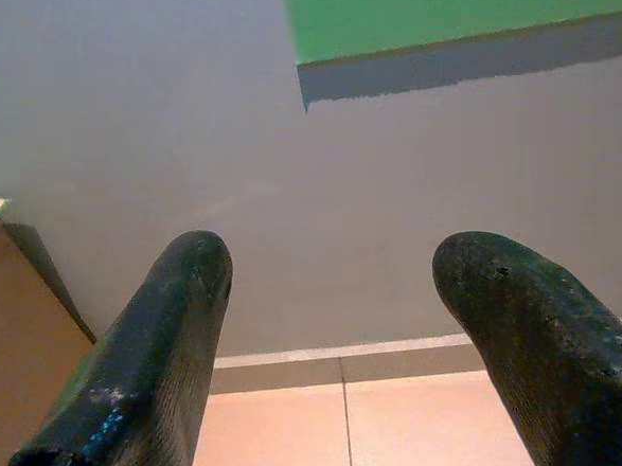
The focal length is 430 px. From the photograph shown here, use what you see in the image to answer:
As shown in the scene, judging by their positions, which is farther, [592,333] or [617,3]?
[617,3]

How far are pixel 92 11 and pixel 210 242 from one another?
41.6 cm

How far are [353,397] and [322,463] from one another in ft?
0.402

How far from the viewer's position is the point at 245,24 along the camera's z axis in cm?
40.4

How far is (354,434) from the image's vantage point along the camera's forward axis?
761 millimetres

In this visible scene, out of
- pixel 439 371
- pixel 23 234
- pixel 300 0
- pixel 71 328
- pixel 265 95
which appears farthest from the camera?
pixel 439 371

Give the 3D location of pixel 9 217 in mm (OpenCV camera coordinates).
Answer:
(-407, -21, 573)

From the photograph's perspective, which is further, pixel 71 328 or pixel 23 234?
pixel 71 328

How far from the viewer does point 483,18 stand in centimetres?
39.4

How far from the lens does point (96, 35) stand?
0.415m

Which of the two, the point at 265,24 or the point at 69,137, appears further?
the point at 69,137

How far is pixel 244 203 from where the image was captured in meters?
0.555

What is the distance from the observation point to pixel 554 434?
0.217 feet

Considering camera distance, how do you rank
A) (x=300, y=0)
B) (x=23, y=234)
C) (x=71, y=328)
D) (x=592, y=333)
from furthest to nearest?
(x=71, y=328)
(x=23, y=234)
(x=300, y=0)
(x=592, y=333)

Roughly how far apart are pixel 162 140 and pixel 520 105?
1.313 ft

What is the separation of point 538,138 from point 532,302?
0.490 metres

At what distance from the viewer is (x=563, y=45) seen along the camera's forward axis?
41.7 cm

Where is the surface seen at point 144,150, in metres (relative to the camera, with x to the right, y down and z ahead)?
(-0.195, -0.097, 0.501)

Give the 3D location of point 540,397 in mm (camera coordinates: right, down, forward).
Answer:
(36, 26, 68)

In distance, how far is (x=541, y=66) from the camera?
43.1 centimetres

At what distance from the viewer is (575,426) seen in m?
0.062

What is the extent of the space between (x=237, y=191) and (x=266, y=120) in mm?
109

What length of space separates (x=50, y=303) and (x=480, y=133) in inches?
25.63
